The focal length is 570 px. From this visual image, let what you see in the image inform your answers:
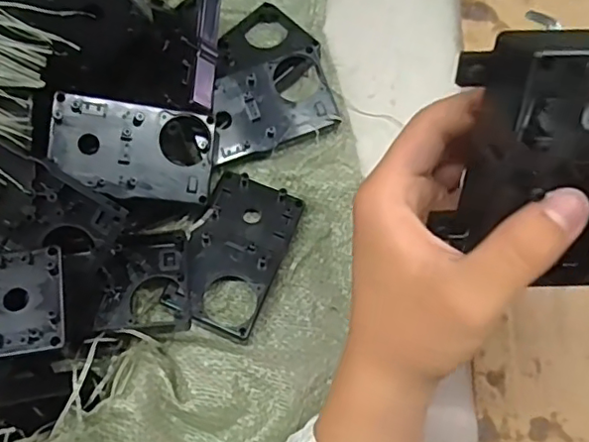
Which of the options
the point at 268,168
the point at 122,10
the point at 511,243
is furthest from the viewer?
the point at 268,168

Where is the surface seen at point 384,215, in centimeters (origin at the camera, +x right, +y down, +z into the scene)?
(3.8, -0.2, 25.3)

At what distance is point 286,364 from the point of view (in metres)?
0.338

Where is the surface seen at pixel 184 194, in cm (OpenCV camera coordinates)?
(-7.0, -1.7, 35.5)

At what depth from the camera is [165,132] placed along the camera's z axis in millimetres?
356

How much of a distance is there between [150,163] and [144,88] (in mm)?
80

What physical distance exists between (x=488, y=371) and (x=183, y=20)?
1.030ft

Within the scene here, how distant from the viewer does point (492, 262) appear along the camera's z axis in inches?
8.93

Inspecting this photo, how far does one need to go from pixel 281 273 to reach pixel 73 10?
0.204 m

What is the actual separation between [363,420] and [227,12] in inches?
13.14

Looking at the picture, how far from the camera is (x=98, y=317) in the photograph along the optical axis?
1.066ft

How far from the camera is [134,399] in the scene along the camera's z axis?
29.9 centimetres

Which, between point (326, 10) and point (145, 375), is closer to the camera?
point (145, 375)

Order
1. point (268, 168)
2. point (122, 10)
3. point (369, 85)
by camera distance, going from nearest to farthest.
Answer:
point (122, 10), point (268, 168), point (369, 85)

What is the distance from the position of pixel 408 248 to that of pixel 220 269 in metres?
0.143

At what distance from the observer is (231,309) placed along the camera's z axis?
1.183 feet

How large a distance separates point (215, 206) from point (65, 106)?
0.365ft

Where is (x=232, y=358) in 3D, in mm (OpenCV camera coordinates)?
(-37, 81, 336)

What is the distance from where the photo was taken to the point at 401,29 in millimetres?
457

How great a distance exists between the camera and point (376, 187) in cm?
25.6

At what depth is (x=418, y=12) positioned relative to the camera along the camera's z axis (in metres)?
0.461

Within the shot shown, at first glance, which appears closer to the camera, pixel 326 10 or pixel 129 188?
pixel 129 188

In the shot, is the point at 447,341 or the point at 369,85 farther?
the point at 369,85
